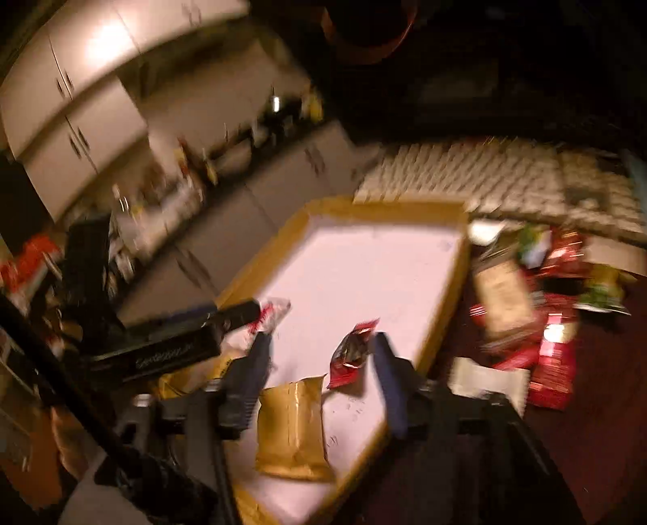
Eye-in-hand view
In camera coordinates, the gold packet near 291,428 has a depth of 145 millimetres.
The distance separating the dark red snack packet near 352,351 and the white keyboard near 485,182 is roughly 227 millimetres.
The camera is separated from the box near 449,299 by 166 millimetres.
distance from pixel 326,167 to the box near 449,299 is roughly 1128 millimetres
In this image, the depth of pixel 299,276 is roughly 308 millimetres.
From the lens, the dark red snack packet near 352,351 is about 184 millimetres away.
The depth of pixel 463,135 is 260 millimetres.
